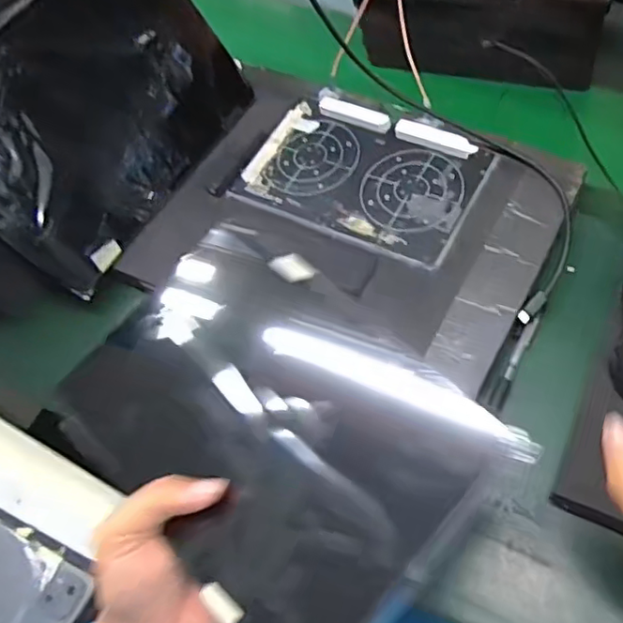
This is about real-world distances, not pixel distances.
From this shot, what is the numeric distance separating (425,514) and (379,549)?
2.9 cm

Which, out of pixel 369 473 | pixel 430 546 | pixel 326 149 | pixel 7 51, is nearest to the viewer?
pixel 430 546

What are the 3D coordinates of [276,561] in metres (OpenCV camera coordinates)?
(-0.016, 0.130, 0.312)

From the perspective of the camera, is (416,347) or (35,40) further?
(35,40)

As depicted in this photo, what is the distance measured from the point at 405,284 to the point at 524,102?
286mm

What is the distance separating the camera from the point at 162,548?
13.32 inches

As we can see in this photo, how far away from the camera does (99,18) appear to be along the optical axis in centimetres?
54.1

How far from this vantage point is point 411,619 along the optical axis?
516 millimetres

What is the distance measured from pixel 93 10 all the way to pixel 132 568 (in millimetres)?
434

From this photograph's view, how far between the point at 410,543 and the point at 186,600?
0.139 metres

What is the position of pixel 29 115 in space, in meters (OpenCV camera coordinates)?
(-0.205, -0.146, 0.511)

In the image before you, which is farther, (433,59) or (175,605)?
(433,59)

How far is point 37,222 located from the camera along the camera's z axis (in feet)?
1.707

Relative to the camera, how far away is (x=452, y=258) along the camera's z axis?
480mm

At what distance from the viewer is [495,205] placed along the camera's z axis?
0.494 m

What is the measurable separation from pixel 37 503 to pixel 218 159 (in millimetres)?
374

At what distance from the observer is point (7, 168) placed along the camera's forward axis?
1.642 feet

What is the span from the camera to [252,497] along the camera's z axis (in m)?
0.333

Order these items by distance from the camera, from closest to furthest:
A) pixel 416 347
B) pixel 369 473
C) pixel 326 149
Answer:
pixel 369 473 < pixel 416 347 < pixel 326 149

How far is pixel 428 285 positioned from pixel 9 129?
1.089 ft

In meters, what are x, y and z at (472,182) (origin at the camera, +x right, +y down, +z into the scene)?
(0.143, -0.112, 0.509)

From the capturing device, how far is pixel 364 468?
319 millimetres

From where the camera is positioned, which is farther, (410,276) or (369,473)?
(410,276)
